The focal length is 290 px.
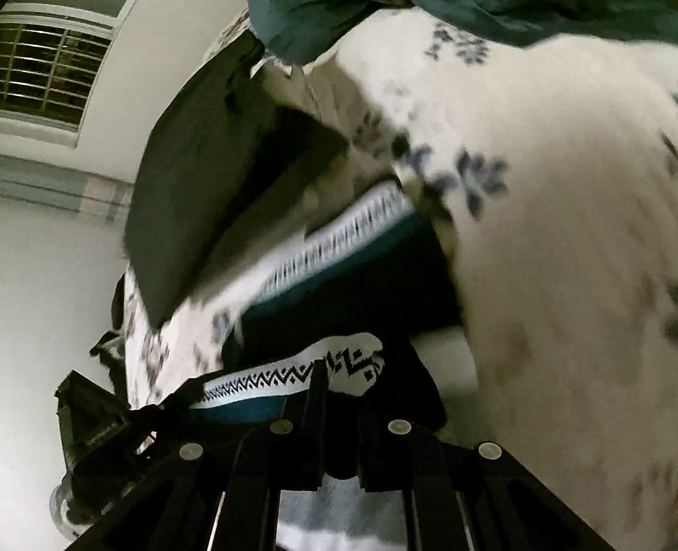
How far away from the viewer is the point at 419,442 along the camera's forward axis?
0.071 m

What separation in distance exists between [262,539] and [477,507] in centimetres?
5.2

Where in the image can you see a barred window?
(40, 68)

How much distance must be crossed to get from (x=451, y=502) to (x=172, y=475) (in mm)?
69

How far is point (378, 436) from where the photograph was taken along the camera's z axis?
7.9 cm

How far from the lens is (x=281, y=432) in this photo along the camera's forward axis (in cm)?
7.5

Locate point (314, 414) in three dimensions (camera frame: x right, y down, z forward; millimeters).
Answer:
(-8, 44, 86)

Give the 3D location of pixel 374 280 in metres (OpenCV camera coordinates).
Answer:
(0.016, 0.002, 0.133)

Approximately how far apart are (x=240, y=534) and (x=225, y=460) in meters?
0.031

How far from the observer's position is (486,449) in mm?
65

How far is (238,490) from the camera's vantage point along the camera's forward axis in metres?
0.051

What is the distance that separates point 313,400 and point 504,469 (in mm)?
66

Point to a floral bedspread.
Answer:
(580, 254)

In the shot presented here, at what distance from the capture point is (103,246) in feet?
4.433

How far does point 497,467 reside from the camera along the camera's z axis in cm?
5.8

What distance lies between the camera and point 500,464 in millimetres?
58
